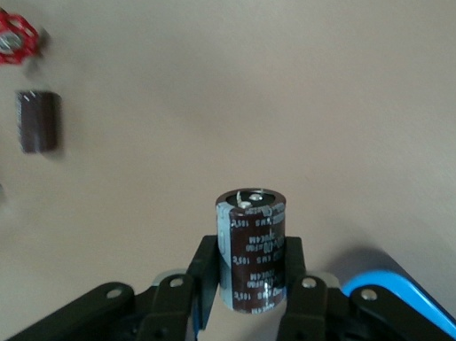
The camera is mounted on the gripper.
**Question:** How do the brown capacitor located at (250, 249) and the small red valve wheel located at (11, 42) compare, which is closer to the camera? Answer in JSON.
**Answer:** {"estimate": "brown capacitor"}

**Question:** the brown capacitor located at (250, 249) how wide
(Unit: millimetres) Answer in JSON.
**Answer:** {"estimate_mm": 28}

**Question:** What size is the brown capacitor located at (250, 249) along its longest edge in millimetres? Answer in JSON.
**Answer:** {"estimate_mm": 54}

